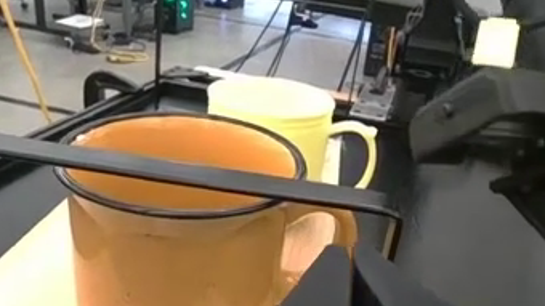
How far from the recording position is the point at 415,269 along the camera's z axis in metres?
0.427

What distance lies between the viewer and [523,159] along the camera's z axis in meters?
0.211

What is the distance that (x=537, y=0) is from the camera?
23.6 centimetres

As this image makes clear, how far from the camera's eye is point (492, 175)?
0.614 meters

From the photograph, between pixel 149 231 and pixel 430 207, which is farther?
pixel 430 207

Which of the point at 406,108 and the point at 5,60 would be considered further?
the point at 5,60

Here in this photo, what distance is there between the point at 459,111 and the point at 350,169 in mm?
395

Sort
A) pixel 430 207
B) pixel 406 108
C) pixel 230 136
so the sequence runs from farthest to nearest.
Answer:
pixel 406 108 → pixel 430 207 → pixel 230 136

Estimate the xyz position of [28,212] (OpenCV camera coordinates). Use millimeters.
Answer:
(-208, 51, 452)

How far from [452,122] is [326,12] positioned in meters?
1.014

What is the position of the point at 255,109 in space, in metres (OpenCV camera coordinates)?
(-0.010, -0.026, 0.322)

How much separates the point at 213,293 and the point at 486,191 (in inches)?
17.50

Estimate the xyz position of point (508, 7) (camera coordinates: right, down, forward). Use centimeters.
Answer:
(11.7, -7.2, 25.3)

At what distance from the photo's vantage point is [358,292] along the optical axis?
86 millimetres

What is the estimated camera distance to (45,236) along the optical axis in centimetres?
34.7

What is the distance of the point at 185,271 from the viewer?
213 millimetres

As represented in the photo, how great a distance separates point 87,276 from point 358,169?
1.304ft

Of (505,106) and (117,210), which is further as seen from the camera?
(117,210)

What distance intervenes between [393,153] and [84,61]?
12.531 feet

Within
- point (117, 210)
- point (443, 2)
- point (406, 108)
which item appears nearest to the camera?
point (117, 210)

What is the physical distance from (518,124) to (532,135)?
19mm

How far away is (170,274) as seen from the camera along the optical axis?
21.3cm

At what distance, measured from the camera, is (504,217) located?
0.522m
